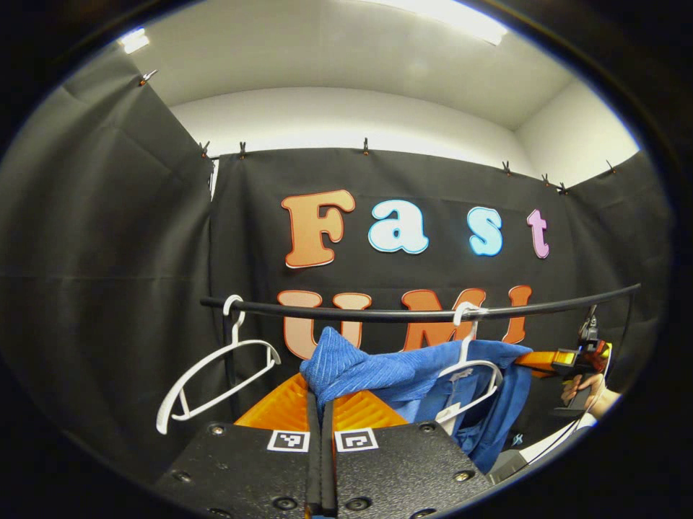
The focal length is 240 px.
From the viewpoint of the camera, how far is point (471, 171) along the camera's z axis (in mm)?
871

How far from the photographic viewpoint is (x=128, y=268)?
37.6 cm

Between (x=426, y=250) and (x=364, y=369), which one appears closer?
(x=364, y=369)

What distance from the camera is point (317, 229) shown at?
0.805 metres

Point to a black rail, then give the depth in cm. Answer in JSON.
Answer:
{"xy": [409, 315], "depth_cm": 27.5}

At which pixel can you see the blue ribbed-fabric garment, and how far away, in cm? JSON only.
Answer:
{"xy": [395, 375], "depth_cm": 12.7}

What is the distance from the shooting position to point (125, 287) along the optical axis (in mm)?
358

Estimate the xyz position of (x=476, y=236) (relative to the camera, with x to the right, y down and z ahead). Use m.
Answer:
(0.515, -0.103, 0.802)

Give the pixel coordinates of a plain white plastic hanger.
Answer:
[470, 371]

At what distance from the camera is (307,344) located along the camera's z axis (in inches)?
29.45

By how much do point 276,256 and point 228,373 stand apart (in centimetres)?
53.6

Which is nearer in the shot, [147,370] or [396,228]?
[147,370]

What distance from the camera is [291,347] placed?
0.745 meters

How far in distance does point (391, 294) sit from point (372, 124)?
898mm

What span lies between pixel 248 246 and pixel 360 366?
793 mm

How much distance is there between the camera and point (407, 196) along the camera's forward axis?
83.6cm

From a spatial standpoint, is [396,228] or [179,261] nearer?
[179,261]

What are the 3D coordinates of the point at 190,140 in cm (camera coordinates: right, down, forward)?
(-60.6, -56.1, 65.2)

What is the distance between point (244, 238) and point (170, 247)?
0.296 m

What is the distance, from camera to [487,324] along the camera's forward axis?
0.741m
